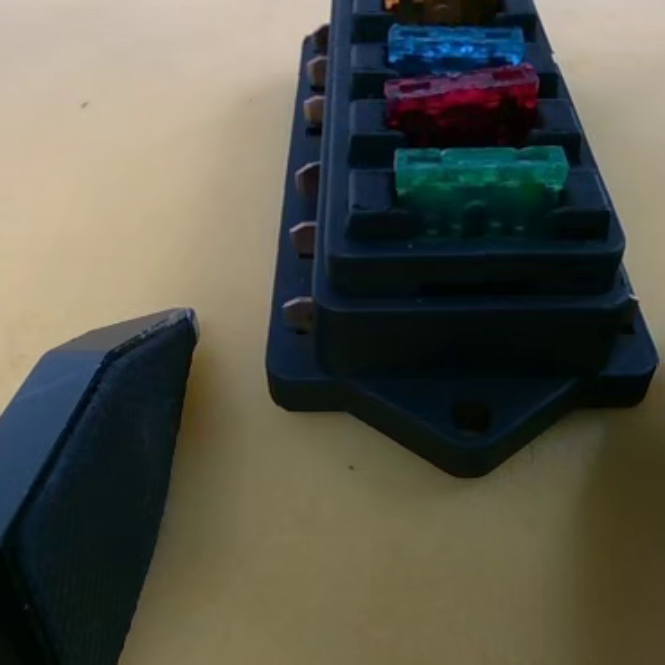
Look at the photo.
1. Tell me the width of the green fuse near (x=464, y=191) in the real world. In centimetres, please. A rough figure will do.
approximately 1 cm
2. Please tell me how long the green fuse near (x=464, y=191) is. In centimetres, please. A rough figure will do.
approximately 2 cm
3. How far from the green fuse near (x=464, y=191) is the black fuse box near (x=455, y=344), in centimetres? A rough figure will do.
approximately 2 cm
